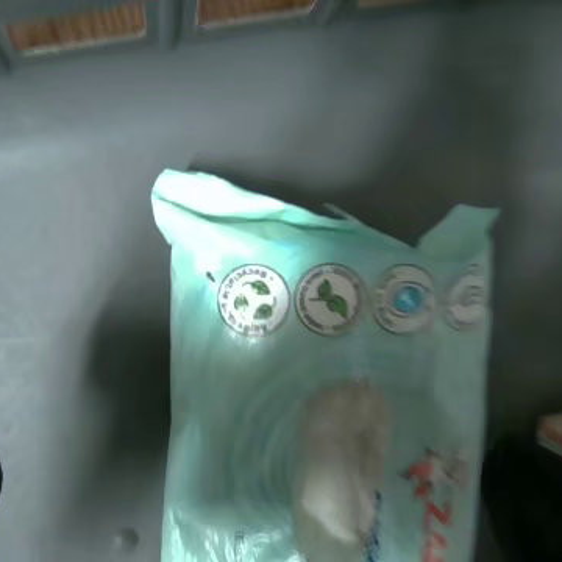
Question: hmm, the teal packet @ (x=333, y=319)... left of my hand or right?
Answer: right

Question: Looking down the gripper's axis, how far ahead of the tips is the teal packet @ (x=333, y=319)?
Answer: 19 mm

